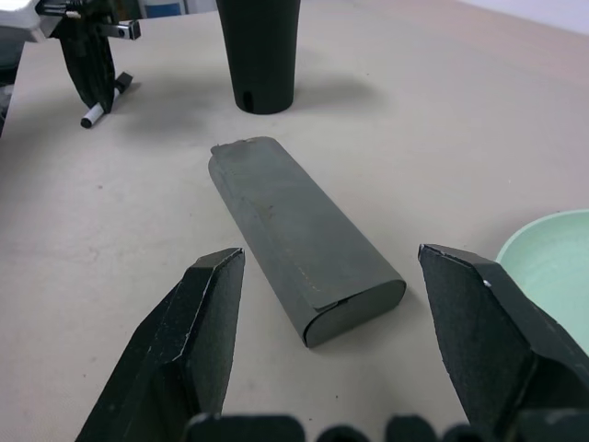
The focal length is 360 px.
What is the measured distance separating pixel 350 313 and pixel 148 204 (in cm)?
16.2

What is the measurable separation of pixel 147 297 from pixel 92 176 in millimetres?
134

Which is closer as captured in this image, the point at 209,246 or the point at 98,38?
the point at 209,246

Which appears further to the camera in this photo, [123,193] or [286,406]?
[123,193]

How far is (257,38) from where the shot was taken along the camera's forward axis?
0.292m

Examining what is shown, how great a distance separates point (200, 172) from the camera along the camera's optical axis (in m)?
0.281

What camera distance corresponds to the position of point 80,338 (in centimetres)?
18.0

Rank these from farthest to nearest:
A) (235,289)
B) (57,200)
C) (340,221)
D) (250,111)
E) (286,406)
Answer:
(250,111) > (57,200) > (340,221) > (286,406) > (235,289)

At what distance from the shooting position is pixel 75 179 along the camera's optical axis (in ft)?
0.905

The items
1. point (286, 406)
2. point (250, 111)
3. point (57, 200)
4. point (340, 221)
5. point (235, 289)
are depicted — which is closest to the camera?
point (235, 289)

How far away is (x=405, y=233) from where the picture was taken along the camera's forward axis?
22.9 centimetres

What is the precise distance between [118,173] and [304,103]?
0.613 ft

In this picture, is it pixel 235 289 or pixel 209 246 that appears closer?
pixel 235 289

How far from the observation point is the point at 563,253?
0.194 meters

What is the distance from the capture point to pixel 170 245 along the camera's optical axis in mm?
226

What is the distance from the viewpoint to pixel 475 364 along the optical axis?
7.3 cm

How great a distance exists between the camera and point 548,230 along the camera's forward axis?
19.1cm

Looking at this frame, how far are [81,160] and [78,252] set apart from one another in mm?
108

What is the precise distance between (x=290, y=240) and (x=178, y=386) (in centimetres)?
13.0

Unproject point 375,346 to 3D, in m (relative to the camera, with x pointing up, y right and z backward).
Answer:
(-0.060, 0.040, -0.171)

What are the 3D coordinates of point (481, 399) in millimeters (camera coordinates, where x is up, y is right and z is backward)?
(-35, 38, -71)

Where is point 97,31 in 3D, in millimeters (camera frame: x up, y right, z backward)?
(158, -162, -301)

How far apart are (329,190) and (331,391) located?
143mm
